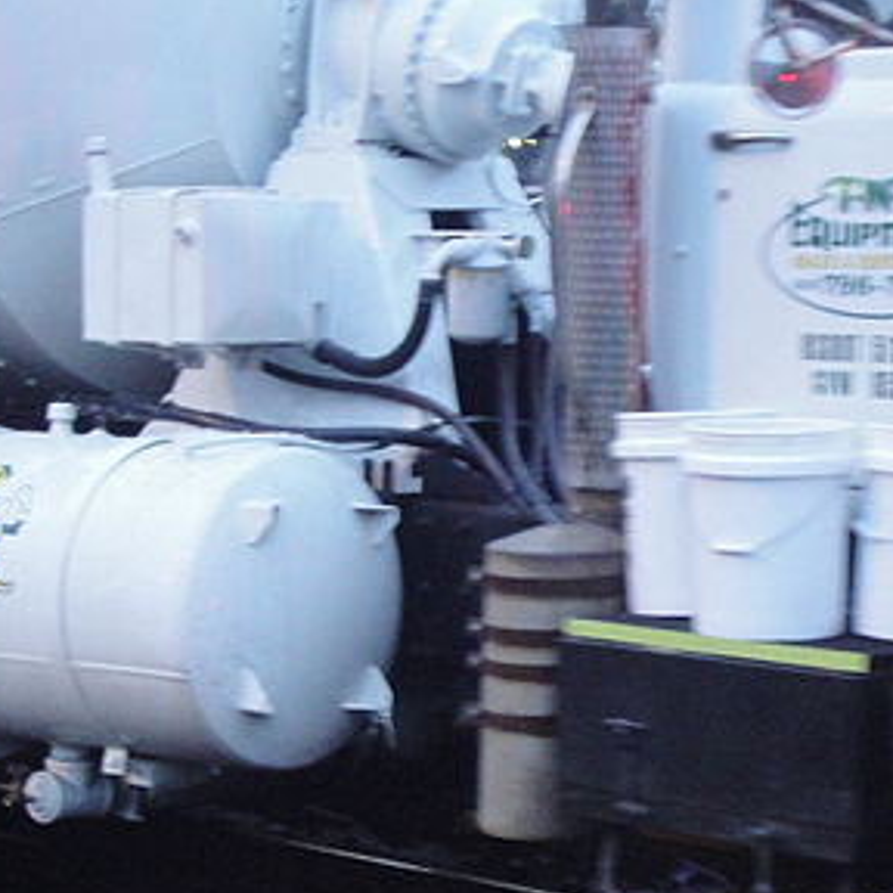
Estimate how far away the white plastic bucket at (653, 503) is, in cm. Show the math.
Endpoints: (653, 411), (651, 617)
True size ≈ 37.2 cm
Size in the image = sqrt((653 - 651)^2 + (617 - 411)^2) = 206 px
Focal length ≈ 2680 px
Depth = focal length * true size / size in the image = 2680 * 37.2 / 206 = 484.0 cm
